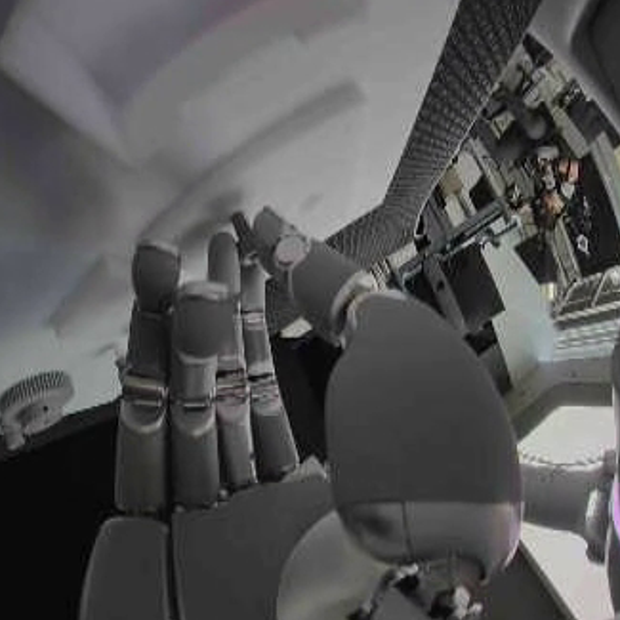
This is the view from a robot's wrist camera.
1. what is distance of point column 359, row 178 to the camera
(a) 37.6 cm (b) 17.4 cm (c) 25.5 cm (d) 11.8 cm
(b)
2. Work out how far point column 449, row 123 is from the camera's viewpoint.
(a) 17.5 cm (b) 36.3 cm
(a)
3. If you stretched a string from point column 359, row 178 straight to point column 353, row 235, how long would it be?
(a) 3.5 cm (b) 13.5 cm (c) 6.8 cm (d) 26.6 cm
(b)
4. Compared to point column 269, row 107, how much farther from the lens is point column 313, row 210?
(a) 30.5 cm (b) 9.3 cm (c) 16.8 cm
(b)
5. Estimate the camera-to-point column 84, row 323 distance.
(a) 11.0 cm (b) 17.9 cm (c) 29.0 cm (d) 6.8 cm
(a)
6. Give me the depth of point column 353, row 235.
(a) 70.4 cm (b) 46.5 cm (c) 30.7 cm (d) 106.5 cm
(c)
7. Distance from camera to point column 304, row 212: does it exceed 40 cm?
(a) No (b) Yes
(a)
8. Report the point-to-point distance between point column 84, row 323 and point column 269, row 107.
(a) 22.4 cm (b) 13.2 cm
(b)
